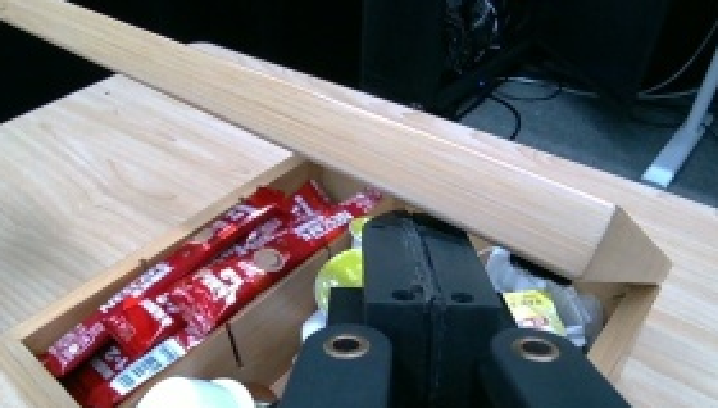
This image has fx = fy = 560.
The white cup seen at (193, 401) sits 21.2 cm from the camera.
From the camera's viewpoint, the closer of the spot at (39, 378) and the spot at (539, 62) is the spot at (39, 378).
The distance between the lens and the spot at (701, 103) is 160.4 cm.
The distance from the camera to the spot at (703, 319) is 34.3 cm.
